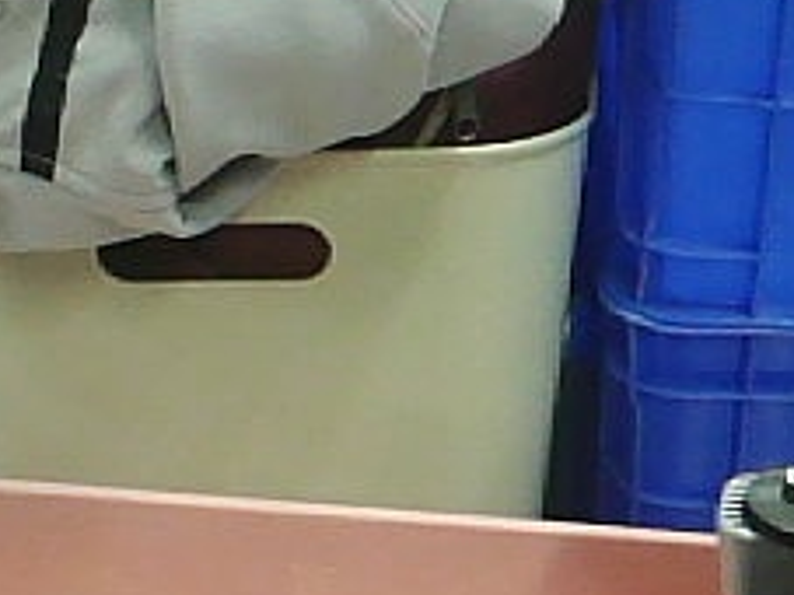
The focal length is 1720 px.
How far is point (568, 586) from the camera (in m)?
0.504
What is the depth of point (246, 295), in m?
0.582
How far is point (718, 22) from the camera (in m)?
0.552
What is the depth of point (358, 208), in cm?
56.5
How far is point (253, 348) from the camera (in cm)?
58.9
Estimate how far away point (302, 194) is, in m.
0.562
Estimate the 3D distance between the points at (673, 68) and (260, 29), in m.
0.166
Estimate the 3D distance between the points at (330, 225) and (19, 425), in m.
0.132
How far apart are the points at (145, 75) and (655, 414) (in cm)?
25.2
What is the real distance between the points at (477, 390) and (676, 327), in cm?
7.2
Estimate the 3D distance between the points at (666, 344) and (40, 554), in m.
0.234
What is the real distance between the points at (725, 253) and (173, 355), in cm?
19.2
